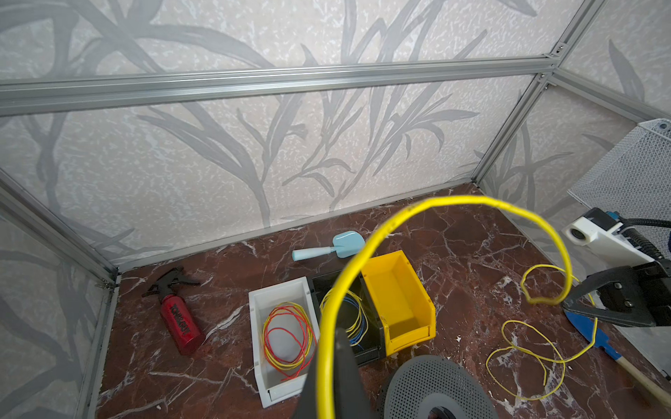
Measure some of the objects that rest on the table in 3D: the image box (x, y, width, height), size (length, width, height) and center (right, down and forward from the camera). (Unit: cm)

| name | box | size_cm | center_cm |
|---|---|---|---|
| red spray bottle | [142, 267, 63, 88] | [18.6, 8.3, 4.6] | [-32.5, 19.6, 50.4] |
| light blue toy shovel | [292, 231, 73, 30] | [19.5, 6.1, 3.3] | [-1.8, 9.4, 64.0] |

